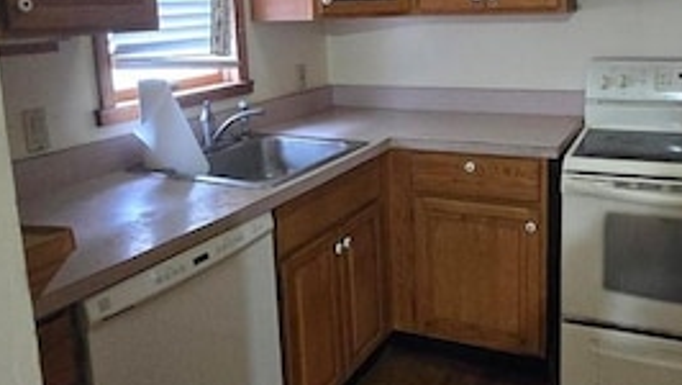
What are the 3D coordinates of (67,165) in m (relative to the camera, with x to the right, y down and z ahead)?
(-0.76, -0.09, 1.92)

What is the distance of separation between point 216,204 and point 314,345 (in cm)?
62

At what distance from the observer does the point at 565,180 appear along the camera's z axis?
1991 mm

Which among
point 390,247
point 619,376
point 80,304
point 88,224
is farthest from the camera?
point 390,247

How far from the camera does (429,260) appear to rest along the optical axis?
239 centimetres

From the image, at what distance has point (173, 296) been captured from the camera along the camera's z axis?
1486 millimetres

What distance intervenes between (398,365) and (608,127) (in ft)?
4.07

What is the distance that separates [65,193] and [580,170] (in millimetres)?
1515

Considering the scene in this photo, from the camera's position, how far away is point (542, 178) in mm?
2094

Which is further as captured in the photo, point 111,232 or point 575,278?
point 575,278

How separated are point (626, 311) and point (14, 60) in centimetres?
192

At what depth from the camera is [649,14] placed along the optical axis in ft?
7.73

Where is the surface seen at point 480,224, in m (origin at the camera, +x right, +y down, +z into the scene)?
(0.51, 0.11, 2.25)

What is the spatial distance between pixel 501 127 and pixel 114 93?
1.37m

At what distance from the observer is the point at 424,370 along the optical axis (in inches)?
97.7

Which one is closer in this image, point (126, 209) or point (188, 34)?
point (126, 209)

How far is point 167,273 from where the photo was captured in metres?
1.45

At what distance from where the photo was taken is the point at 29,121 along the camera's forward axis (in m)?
1.80

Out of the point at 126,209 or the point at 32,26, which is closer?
the point at 32,26

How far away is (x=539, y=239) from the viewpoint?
2.14 m

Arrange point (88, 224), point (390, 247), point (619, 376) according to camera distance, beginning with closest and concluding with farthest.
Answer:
point (88, 224) → point (619, 376) → point (390, 247)

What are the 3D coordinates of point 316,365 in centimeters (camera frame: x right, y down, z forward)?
(-5, 52, 208)

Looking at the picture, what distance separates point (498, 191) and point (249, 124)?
1004mm
